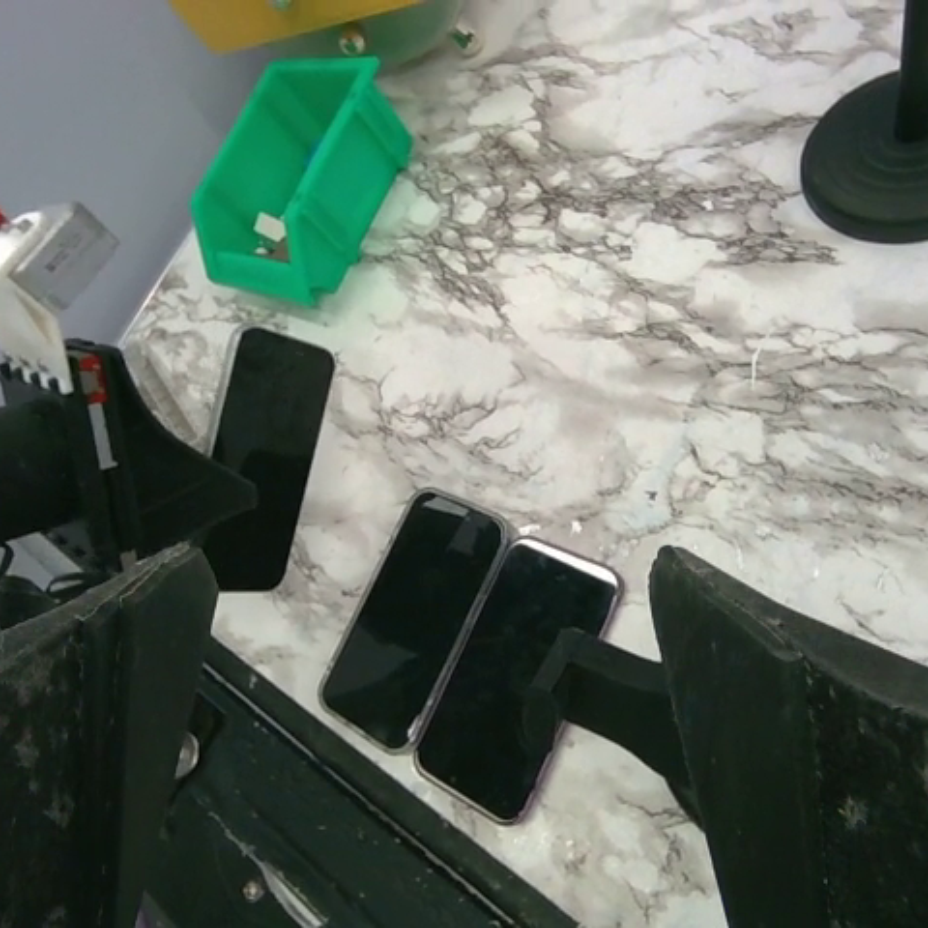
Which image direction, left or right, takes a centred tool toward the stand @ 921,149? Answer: right
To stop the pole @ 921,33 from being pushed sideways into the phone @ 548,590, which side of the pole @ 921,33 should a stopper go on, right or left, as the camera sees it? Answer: left
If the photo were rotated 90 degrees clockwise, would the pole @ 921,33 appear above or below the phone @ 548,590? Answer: below
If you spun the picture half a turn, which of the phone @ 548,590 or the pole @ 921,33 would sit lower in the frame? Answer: the pole
